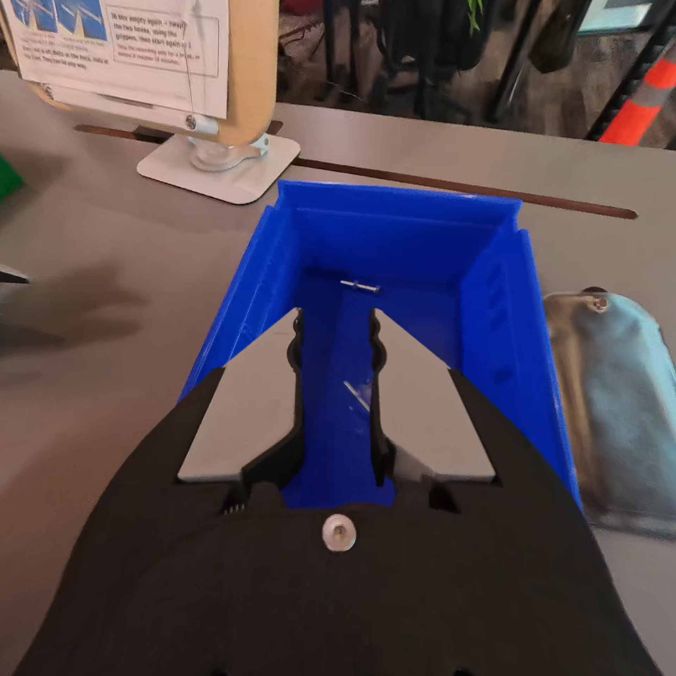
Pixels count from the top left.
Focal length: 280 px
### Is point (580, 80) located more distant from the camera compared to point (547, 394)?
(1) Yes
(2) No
(1) Yes

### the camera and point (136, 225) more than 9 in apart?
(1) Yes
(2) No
(1) Yes

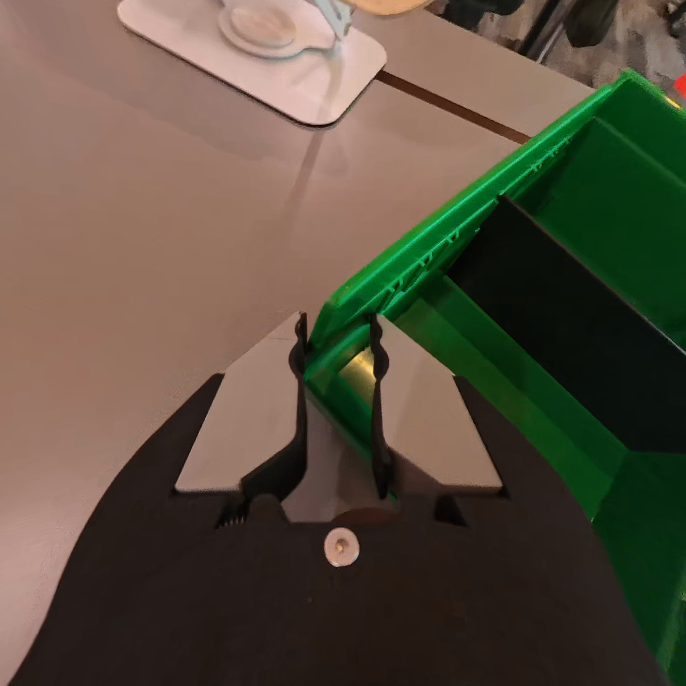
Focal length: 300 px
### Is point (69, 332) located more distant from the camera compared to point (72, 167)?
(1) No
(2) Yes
(1) No

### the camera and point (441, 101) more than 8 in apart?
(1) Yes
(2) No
(1) Yes

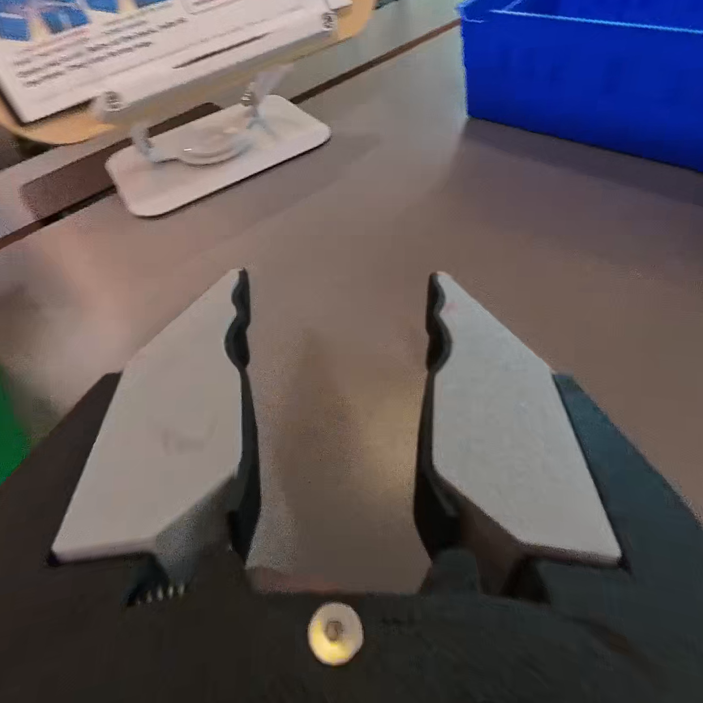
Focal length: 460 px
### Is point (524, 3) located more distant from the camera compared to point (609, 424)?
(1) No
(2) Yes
(2) Yes

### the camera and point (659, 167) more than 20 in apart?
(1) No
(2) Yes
(1) No

